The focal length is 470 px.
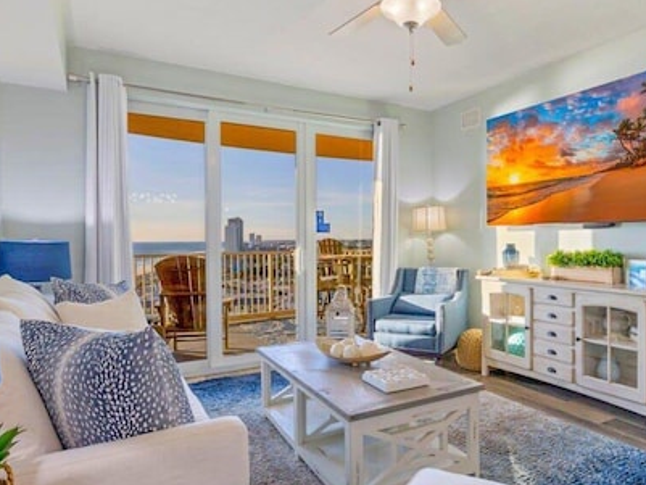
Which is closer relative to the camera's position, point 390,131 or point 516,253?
point 516,253

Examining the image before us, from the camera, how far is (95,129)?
3.67 metres

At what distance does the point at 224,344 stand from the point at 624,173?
345cm

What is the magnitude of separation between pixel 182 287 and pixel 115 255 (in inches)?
26.1

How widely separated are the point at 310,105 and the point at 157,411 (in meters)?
3.63

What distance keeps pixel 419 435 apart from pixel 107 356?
4.74 ft

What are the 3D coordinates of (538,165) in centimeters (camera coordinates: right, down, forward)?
(175, -63, 356)

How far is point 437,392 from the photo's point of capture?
201 cm

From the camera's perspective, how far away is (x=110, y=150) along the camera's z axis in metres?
3.68

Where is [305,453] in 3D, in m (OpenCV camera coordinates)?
(-0.08, 1.06, 2.37)

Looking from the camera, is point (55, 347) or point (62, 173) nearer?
point (55, 347)

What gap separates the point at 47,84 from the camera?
3542 millimetres

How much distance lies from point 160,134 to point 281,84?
44.8 inches

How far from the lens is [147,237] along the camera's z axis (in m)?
4.05

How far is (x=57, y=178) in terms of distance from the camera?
369cm

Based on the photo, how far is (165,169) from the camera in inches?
161

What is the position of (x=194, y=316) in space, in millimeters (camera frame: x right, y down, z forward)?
(-1076, 635, 4180)

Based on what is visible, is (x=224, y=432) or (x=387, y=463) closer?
(x=224, y=432)

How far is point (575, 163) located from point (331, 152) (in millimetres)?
2297

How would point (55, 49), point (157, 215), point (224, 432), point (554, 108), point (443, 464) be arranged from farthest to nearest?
point (157, 215)
point (554, 108)
point (55, 49)
point (443, 464)
point (224, 432)

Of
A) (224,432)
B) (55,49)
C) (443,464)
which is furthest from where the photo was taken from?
(55,49)

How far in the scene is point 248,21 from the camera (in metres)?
3.08

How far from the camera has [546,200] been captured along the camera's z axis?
3.51m
